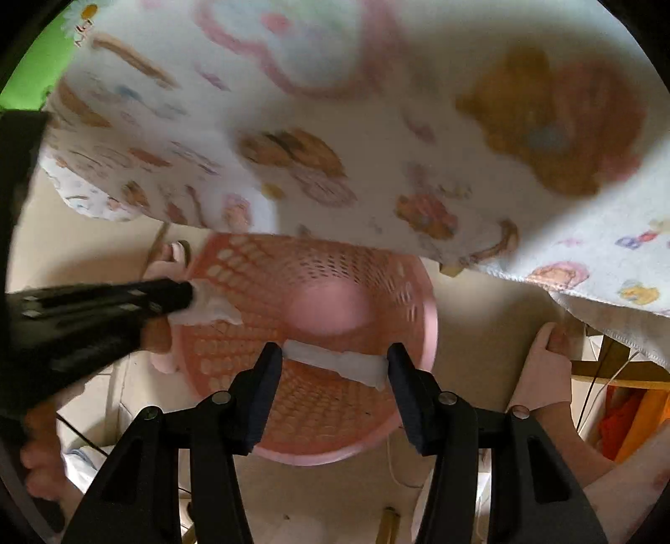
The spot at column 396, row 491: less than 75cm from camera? Yes.
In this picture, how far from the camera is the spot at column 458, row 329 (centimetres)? 36cm.
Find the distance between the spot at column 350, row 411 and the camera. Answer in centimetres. 26cm.
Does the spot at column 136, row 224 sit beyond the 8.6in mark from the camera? Yes.
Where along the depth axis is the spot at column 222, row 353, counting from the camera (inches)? 10in.
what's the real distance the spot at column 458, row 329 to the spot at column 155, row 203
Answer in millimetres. 410mm.
